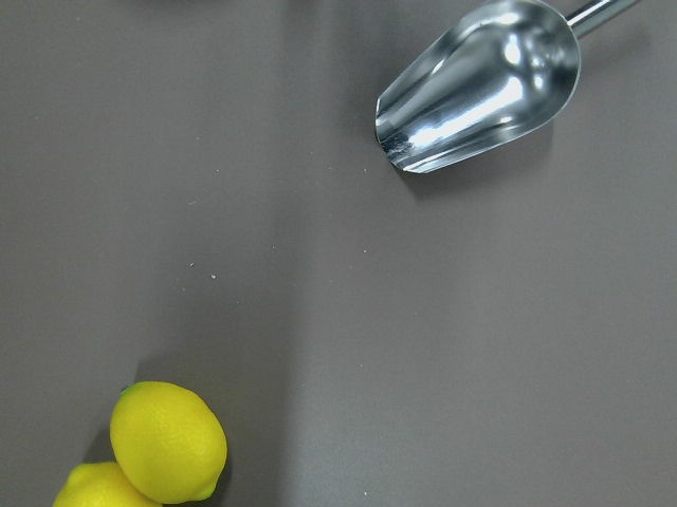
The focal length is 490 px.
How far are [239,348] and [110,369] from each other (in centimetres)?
10.1

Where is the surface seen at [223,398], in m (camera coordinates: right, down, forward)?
(-0.089, 0.112, 0.373)

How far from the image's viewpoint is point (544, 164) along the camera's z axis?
0.377 m

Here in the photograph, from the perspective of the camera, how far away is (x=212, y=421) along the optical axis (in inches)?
13.24

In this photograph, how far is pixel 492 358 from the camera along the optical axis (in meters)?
0.370

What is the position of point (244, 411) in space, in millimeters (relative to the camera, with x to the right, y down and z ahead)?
(-72, 122, 372)

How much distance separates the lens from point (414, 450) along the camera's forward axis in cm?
36.7

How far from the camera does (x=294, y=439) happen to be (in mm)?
370

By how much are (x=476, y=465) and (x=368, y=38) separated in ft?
1.113

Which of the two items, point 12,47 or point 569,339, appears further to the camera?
point 12,47

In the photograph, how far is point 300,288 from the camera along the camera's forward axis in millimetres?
377

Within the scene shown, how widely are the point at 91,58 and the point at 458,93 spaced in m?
0.291

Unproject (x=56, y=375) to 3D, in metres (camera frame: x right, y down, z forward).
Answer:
(-0.219, 0.096, 0.378)

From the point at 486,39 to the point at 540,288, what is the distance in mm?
189

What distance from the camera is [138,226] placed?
1.257 feet

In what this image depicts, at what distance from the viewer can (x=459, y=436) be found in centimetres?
36.7

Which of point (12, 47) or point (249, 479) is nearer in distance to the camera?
point (249, 479)

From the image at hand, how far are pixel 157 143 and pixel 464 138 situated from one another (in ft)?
0.780

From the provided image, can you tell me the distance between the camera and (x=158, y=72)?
15.36 inches

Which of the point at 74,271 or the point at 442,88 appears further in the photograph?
the point at 74,271

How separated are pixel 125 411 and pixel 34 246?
0.159 metres
